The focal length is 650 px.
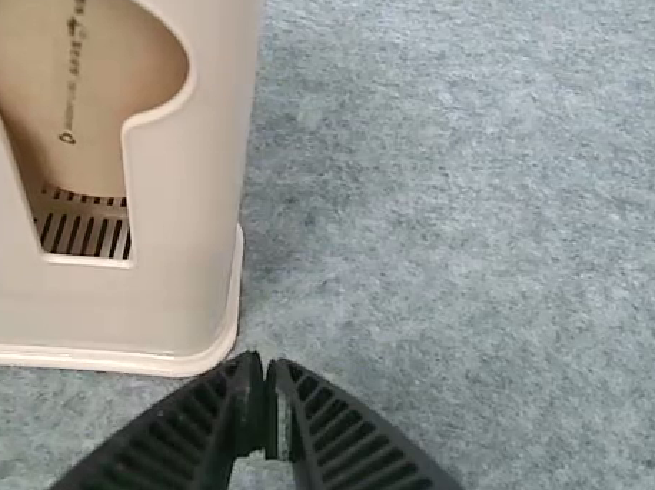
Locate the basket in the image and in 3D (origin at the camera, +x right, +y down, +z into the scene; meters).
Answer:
[216, 116], at (-0.020, -0.024, 0.119)

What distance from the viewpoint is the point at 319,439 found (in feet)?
0.346

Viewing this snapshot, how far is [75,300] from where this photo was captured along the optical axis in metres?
0.153

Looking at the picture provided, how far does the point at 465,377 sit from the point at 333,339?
4.0cm

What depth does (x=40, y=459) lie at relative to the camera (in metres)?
0.160

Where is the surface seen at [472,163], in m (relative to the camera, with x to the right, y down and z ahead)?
(0.054, -0.030, 0.245)

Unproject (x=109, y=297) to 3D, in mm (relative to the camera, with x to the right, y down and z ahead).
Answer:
(-52, 13, 154)

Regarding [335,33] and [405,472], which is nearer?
[405,472]

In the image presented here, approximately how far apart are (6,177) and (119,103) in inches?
1.11

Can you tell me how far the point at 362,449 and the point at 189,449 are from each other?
0.088 ft

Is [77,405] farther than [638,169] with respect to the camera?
No

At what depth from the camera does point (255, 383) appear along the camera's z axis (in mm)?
125

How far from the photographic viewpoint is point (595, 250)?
231mm

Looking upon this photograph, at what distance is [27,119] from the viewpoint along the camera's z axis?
11.9 cm

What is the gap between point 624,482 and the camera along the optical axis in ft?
0.610

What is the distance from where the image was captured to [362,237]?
0.218 metres

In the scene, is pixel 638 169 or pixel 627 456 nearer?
pixel 627 456

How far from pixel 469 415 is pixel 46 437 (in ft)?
0.377
